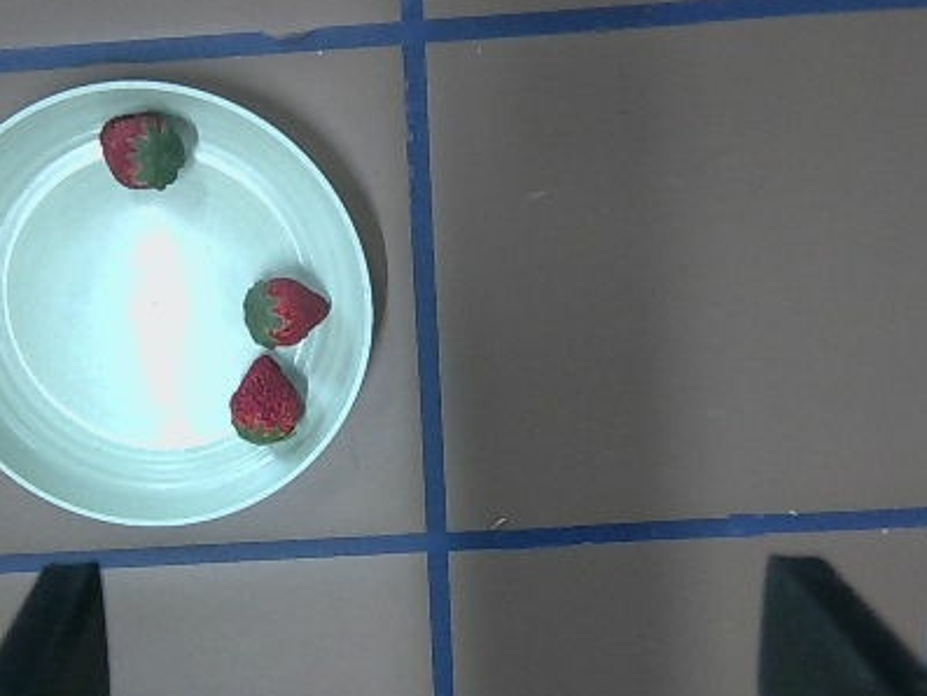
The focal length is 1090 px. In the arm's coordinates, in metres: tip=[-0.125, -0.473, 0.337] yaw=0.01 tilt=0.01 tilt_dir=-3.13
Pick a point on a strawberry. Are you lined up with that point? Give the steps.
Strawberry: at (265, 402)
Where the gripper would land: (406, 249)
Error right in the image: about -0.062 m
Error up in the image: about -0.062 m
Image right, in the arm's axes = (cos(yaw), sin(yaw)) = (cos(0.01), sin(0.01)) = (1.000, 0.010)
Image up, in the arm's axes = (-sin(yaw), cos(yaw)) = (-0.010, 1.000)
Move = error right * image right + error up * image up = -0.062 * (1.000, 0.010) + (-0.062) * (-0.010, 1.000) = (-0.061, -0.063) m
New position = tip + move = (-0.125, -0.473) + (-0.061, -0.063) = (-0.186, -0.536) m
Distance to move = sqrt((-0.061)^2 + (-0.063)^2) = 0.088 m
Lined up (within 0.02 m)? 0.088 >= 0.02, so no
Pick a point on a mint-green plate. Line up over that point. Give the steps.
Mint-green plate: at (87, 342)
Where the gripper would land: (406, 249)
Error right in the image: about -0.144 m
Error up in the image: about -0.040 m
Image right, in the arm's axes = (cos(yaw), sin(yaw)) = (cos(0.01), sin(0.01)) = (1.000, 0.010)
Image up, in the arm's axes = (-sin(yaw), cos(yaw)) = (-0.010, 1.000)
Move = error right * image right + error up * image up = -0.144 * (1.000, 0.010) + (-0.040) * (-0.010, 1.000) = (-0.144, -0.041) m
New position = tip + move = (-0.125, -0.473) + (-0.144, -0.041) = (-0.269, -0.514) m
Distance to move = sqrt((-0.144)^2 + (-0.041)^2) = 0.150 m
Lined up already (within 0.02 m)? 0.150 >= 0.02, so no
